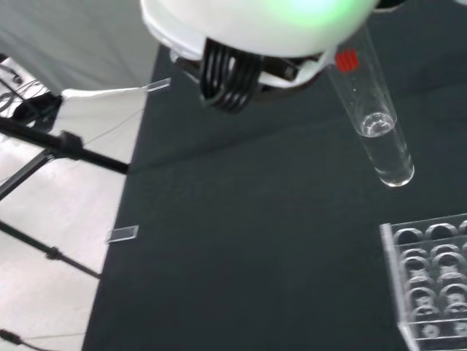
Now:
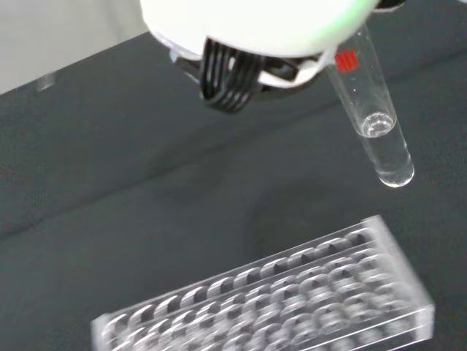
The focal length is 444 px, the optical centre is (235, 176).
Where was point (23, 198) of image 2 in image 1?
[260, 107]
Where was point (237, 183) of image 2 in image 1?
out of view
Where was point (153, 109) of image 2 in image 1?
[406, 25]
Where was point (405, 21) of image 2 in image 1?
out of view
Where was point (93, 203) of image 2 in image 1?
[338, 118]
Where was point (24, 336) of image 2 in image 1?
[271, 234]
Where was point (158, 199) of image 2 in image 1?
[418, 120]
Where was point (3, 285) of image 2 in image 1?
[245, 184]
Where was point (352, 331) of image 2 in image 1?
out of view
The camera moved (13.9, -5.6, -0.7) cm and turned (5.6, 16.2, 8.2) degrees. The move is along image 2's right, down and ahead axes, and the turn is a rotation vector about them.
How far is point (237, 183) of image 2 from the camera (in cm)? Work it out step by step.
Match in image 1: out of view, so can't triangulate
Depth by eye ≈ 51.2 cm
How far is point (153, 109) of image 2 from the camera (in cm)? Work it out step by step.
Match in image 1: (406, 25)
Lens distortion: small
With the camera's turn undone = (406, 25) rotated by (-5.6, -16.2, -8.2) degrees = (252, 67)
Shift in x = 252 - 153 = 99 px
Pixels from centre = 252 - 235 = 17 px
Depth = (focal length * move right - pixels from centre * move ahead) / shift = (444 * 13.9 - 17 * (-0.7)) / 99 = (6171.6 - (-11.9)) / 99 = 6183.5 / 99 = 62.5 cm
